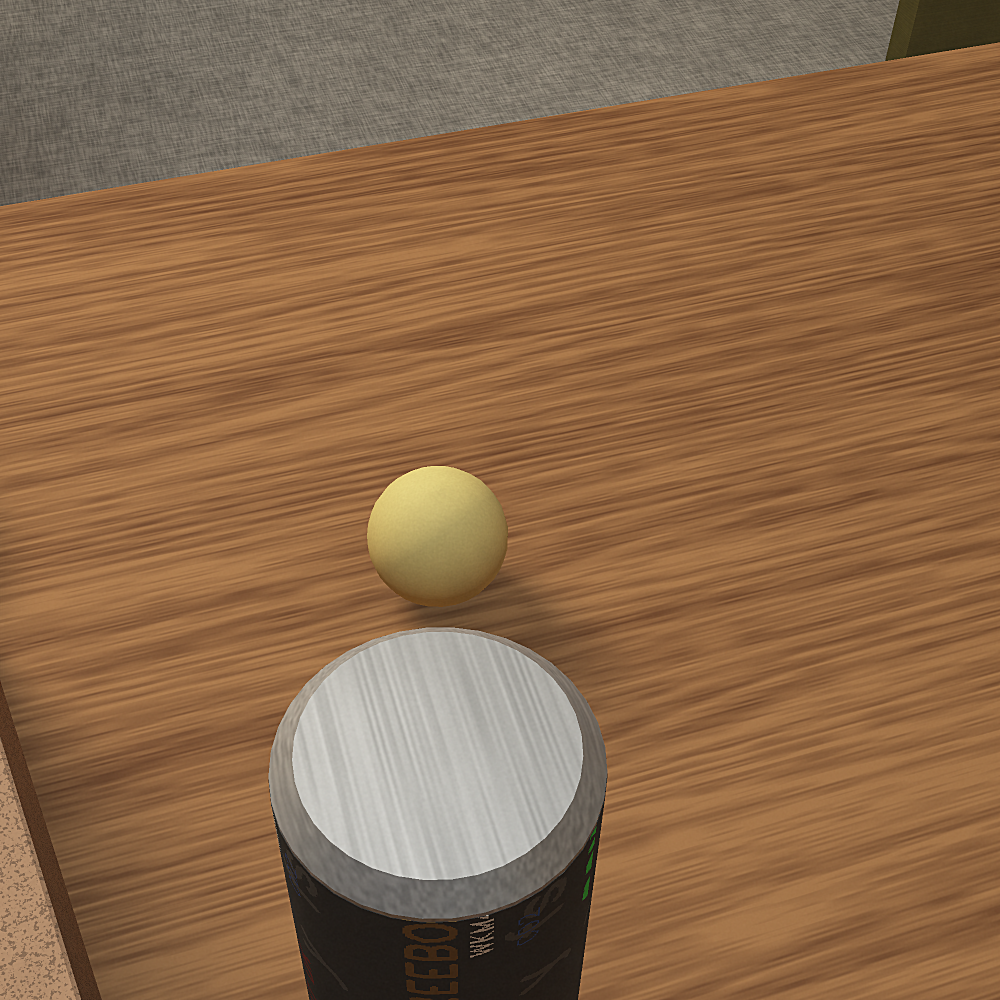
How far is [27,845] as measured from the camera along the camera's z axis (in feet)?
0.916

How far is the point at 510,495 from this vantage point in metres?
0.439

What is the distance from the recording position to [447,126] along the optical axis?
80.59 inches

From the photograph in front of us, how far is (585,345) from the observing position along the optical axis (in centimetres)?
48.8

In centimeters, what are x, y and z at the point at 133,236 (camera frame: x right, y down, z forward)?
(-13.6, -9.8, 52.5)

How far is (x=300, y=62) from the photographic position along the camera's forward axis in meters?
2.160

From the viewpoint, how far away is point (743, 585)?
41.6 cm

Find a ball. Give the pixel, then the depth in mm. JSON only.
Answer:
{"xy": [437, 536], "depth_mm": 381}

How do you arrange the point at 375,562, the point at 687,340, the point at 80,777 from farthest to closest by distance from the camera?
the point at 687,340
the point at 375,562
the point at 80,777

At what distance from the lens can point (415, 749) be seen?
0.719 feet

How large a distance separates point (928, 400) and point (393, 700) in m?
0.301

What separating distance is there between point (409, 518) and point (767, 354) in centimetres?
16.5

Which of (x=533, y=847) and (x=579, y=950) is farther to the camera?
(x=579, y=950)

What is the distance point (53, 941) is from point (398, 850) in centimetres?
9.6

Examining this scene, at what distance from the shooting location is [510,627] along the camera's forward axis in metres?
0.404

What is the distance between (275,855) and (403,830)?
15.6 centimetres

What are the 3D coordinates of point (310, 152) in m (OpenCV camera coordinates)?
(-0.267, -0.490, 1.997)

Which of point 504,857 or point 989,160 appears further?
point 989,160
